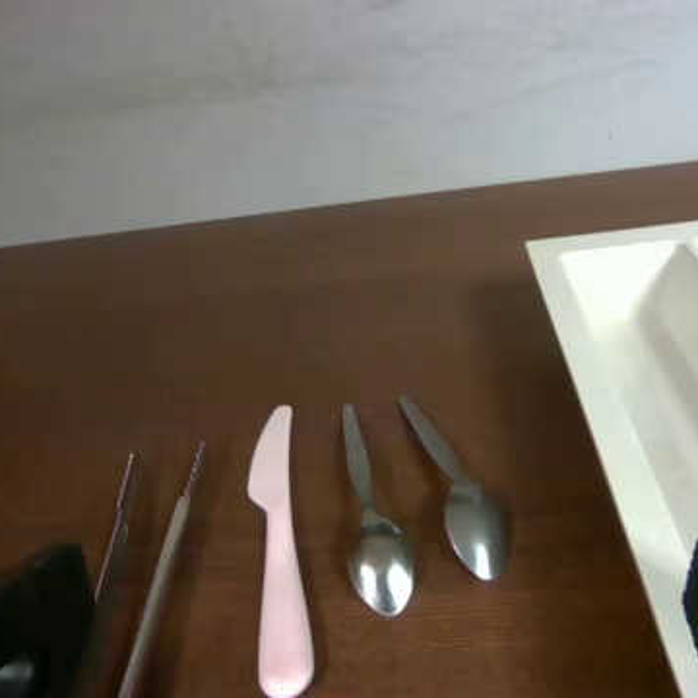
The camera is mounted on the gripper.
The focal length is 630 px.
For the pink knife @ 285,648 versus the utensil @ 472,510 in the camera frame, the vertical direction is down.
If the utensil @ 472,510 were picked up and set down at the pink knife @ 285,648, it would have traveled across the image to the left.
